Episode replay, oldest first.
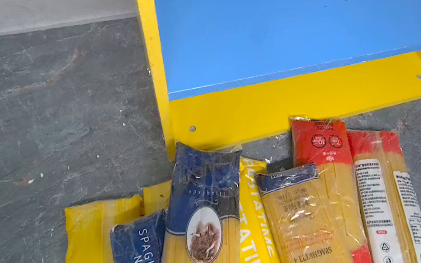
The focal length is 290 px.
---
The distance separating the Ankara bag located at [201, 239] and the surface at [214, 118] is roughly 19.8 cm.
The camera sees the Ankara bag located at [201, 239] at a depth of 29.6 cm.
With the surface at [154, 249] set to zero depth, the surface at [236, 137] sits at 12.8 cm.
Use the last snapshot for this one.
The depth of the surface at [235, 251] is 29.9 cm.
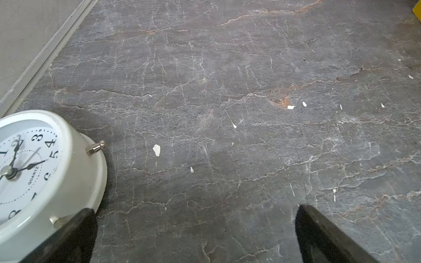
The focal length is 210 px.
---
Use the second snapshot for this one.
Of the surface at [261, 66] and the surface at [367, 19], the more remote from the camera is the surface at [367, 19].
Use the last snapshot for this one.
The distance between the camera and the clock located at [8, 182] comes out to 12.1 cm.
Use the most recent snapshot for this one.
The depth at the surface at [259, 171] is 17.0 cm.
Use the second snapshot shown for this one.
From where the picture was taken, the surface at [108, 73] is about 21.4 cm away.
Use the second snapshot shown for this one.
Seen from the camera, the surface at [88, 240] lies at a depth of 9.4 cm.
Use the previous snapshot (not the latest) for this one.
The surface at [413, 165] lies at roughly 43.3 cm from the camera.
